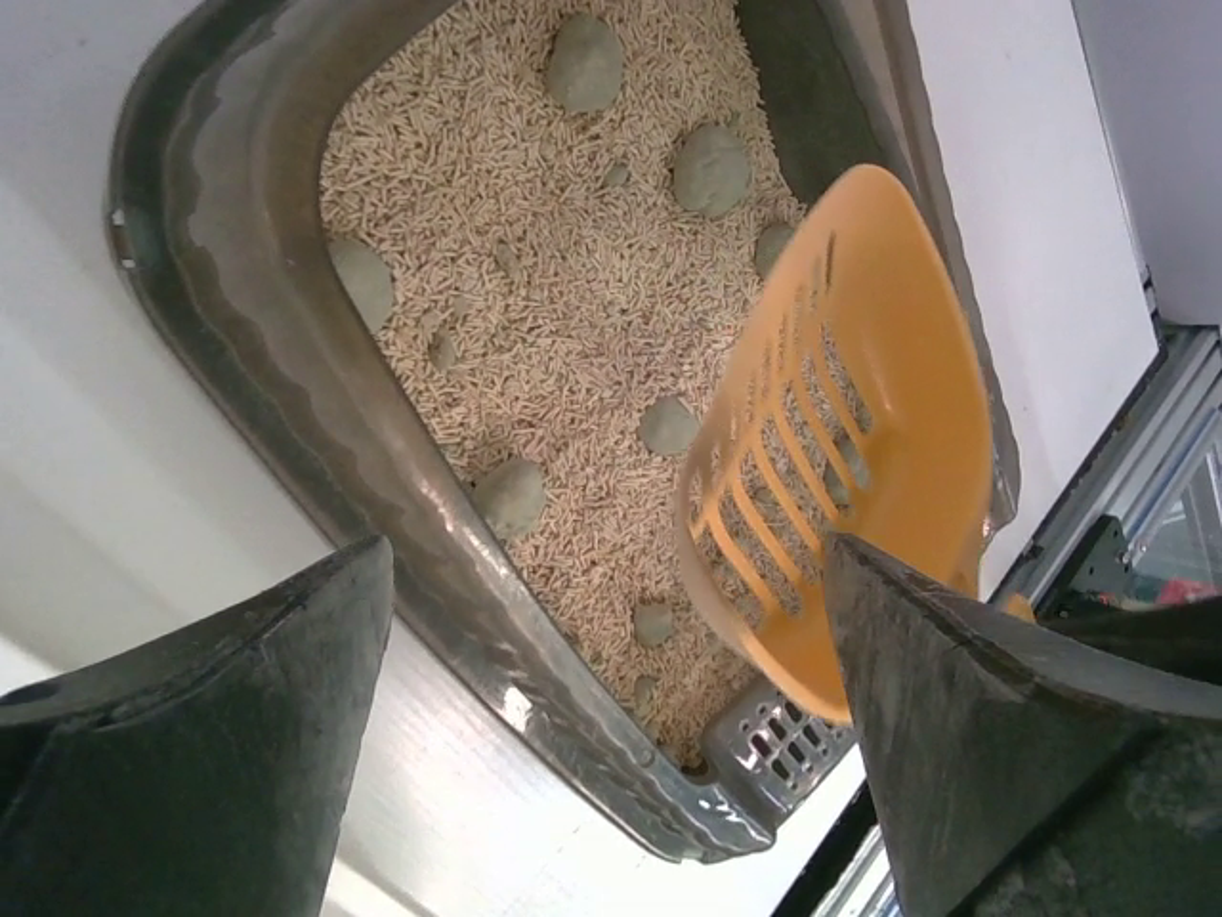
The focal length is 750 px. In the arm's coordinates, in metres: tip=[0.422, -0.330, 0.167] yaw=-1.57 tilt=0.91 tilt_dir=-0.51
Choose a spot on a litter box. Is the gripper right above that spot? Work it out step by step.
Litter box: pixel (214, 228)
Spot straight below the gripper: (399, 472)
Gap right in the image ≈ -0.062 m
Gap up in the image ≈ 0.068 m
Image right, in the arm's axes = (cos(yaw), sin(yaw)) = (cos(-1.57), sin(-1.57)) = (0.001, -1.000)
Image up, in the arm's axes = (-sin(yaw), cos(yaw)) = (1.000, 0.001)
Move = gap right × image right + gap up × image up = -0.062 × (0.001, -1.000) + 0.068 × (1.000, 0.001) = (0.068, 0.062) m
Target = tip + move = (0.422, -0.330) + (0.068, 0.062) = (0.490, -0.268) m
Length of the move = √(0.068² + 0.062²) = 0.092 m
Lined up (within 0.02 m)? 0.092 ≥ 0.02, so no
